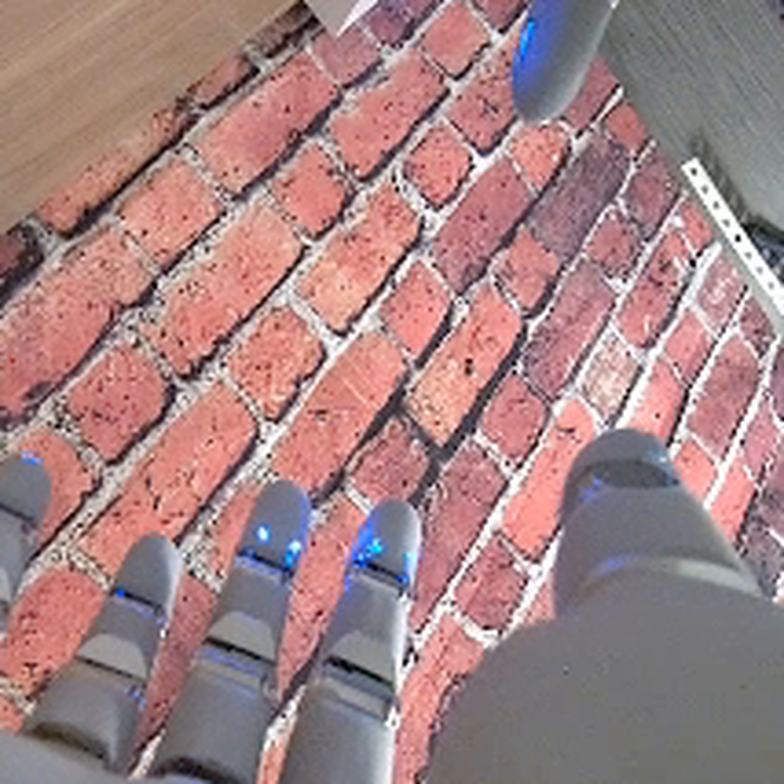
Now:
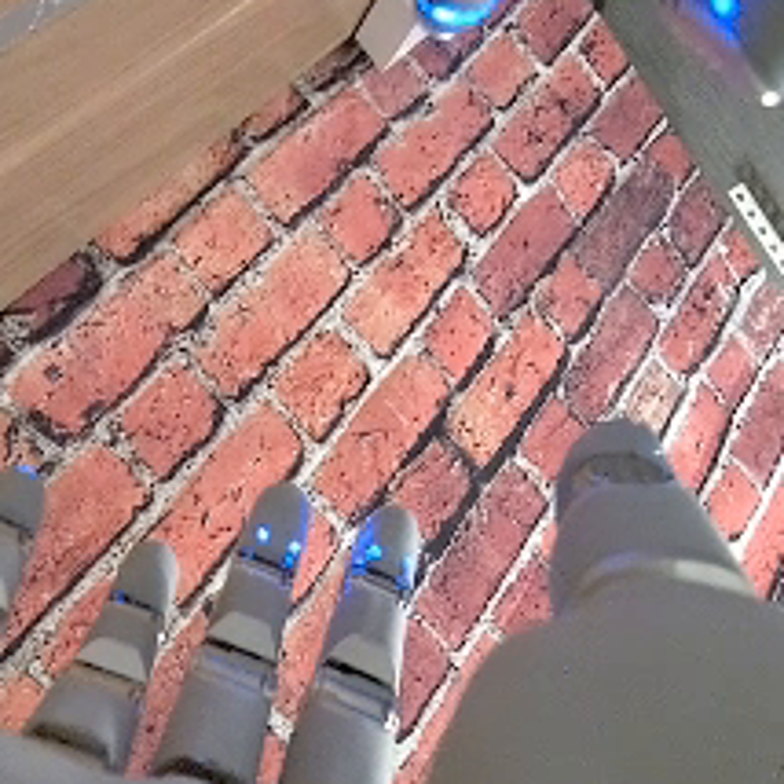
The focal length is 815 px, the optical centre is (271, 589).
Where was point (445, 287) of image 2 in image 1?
[401, 261]
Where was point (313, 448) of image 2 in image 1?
[268, 429]
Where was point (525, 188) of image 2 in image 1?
[481, 159]
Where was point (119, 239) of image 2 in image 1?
[60, 211]
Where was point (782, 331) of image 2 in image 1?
[736, 305]
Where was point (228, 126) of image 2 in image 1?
[174, 92]
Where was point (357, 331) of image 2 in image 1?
[311, 307]
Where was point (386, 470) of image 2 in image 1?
[343, 450]
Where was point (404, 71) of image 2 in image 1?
[356, 37]
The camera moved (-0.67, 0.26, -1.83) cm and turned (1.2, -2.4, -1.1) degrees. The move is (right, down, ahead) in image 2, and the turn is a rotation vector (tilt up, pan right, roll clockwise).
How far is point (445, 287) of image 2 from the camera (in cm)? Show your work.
In image 1: (401, 261)
Lens distortion: small, but non-square pixels can throw off triangulation
Estimated depth ≈ 77.8 cm
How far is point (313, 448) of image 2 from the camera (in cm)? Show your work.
In image 1: (268, 429)
Lens distortion: small, but non-square pixels can throw off triangulation
Estimated depth ≈ 67.8 cm
